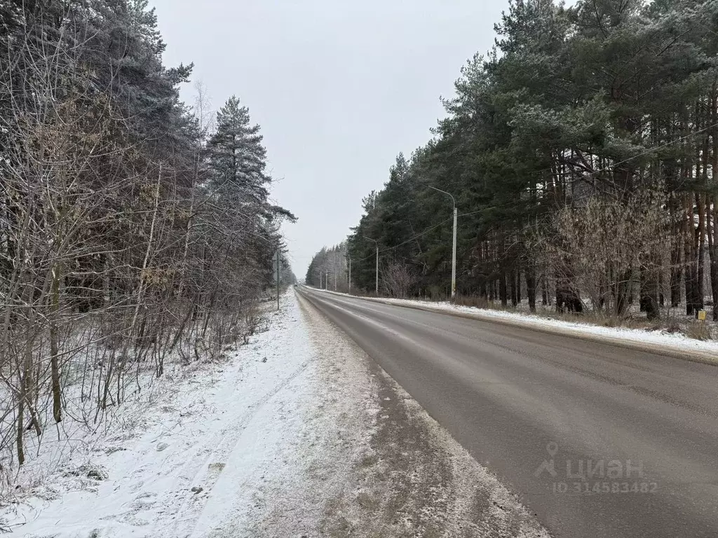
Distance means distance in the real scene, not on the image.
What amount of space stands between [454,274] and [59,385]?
21.4m

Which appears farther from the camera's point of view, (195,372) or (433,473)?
(195,372)

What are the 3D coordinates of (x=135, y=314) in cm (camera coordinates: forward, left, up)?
(516, 307, -62)

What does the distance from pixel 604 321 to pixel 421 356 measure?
29.1 ft

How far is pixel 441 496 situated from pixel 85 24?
20.2 feet

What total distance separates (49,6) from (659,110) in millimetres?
19607

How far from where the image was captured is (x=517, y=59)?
16516 mm

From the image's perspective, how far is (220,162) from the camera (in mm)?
21656

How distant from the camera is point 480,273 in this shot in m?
26.7

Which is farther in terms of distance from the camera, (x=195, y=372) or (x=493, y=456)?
(x=195, y=372)

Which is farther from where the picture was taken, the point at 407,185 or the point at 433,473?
the point at 407,185

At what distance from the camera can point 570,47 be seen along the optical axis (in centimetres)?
1602

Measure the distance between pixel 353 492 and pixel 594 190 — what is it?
1945cm

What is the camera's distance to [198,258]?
873cm

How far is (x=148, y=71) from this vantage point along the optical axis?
41.9 ft

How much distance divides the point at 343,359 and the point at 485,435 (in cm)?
427

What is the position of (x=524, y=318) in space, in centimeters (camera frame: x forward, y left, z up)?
(1548, -684, -204)

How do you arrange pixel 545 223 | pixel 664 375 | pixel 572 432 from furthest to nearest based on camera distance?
1. pixel 545 223
2. pixel 664 375
3. pixel 572 432

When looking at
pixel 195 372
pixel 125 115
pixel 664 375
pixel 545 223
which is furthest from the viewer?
pixel 545 223

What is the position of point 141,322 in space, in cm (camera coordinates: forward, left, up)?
(701, 405, -100)

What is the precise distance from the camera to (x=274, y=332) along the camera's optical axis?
12.6 metres

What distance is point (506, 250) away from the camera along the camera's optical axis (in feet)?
71.8

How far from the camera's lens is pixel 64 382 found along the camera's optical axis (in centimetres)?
590
